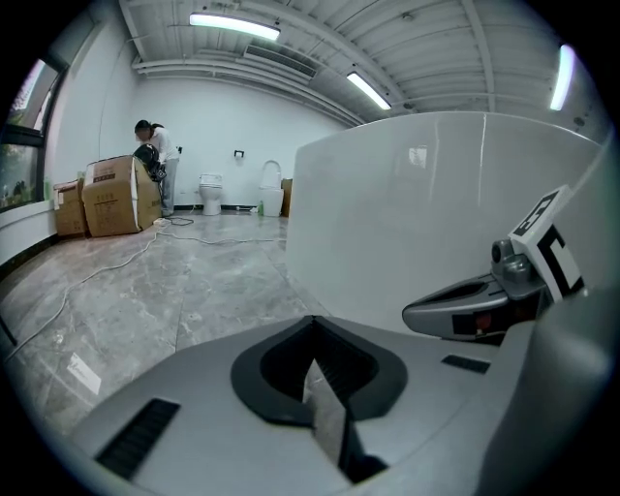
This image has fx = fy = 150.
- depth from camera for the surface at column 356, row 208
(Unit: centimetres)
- 34.9 cm
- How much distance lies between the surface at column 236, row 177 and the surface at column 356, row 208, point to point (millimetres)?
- 2770 mm
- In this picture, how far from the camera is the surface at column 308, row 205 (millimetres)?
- 520 mm
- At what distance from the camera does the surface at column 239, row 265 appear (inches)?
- 26.3 in
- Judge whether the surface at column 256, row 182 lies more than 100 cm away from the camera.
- yes
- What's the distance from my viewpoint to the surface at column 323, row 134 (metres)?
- 2.883 m
